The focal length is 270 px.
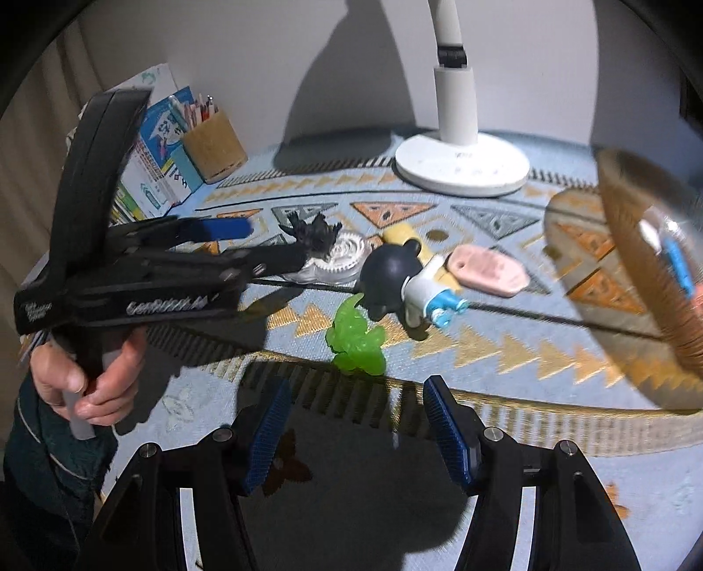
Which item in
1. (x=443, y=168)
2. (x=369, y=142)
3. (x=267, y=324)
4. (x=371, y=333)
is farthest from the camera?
(x=369, y=142)

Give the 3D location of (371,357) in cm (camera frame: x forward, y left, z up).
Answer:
(14.3, -0.9, -2.4)

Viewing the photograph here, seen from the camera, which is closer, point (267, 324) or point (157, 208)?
point (267, 324)

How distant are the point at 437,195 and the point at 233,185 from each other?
1.053ft

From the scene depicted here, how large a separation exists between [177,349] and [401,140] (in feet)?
1.233

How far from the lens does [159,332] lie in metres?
0.221

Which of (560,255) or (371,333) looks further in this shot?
(560,255)

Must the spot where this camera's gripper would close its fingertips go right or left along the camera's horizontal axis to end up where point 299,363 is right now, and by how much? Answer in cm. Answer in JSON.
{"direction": "left", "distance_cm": 3.6}

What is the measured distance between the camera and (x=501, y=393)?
0.425ft

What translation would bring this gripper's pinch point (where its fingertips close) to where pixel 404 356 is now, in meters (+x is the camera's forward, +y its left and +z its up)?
(0.027, -0.028, 0.010)

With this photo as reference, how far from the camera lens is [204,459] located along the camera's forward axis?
0.060 meters

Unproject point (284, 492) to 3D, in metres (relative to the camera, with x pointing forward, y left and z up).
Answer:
(0.124, 0.039, -0.101)

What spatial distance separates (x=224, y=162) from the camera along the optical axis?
394 millimetres

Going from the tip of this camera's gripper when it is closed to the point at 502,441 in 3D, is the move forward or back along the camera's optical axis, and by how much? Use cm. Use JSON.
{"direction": "back", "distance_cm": 6.1}

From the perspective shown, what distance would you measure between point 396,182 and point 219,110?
36.8 centimetres

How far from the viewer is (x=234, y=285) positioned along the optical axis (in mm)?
103

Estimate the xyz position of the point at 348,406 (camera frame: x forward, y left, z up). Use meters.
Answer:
(0.147, 0.003, -0.053)

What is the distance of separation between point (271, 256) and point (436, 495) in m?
0.151

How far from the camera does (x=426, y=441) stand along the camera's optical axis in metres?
0.126

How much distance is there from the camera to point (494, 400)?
0.422 feet

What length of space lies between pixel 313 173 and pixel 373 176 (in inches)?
3.49

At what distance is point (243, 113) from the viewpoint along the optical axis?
363 mm

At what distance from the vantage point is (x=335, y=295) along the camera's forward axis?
0.194 m

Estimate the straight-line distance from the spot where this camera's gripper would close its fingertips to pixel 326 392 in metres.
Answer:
0.033

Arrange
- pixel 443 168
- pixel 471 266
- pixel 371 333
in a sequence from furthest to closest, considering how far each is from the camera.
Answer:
1. pixel 443 168
2. pixel 471 266
3. pixel 371 333

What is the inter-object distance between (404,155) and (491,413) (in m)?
0.270
